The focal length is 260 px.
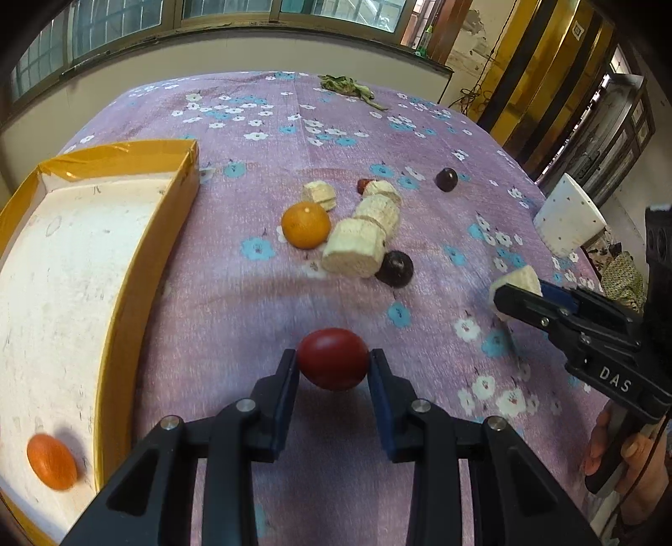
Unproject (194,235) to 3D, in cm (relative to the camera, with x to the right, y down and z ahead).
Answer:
(-9.7, -3.8, 16.2)

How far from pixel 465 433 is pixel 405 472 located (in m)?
0.07

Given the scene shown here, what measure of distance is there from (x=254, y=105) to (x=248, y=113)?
0.116ft

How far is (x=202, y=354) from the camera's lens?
124 mm

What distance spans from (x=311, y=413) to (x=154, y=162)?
231 millimetres

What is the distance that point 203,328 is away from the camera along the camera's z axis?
0.13 m

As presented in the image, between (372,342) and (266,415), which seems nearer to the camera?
(266,415)

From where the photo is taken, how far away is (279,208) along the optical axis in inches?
7.42

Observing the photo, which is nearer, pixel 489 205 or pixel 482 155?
pixel 489 205

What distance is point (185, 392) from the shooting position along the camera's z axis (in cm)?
11.2

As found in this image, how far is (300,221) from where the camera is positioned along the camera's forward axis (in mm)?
157

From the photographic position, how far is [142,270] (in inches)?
4.27

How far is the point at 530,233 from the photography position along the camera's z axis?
28.0cm

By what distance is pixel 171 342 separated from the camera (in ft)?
0.40

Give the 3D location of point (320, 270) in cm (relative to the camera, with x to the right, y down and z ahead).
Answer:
(-0.7, -1.2, 16.7)

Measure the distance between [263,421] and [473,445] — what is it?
68 millimetres

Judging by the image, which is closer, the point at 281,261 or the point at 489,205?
the point at 281,261
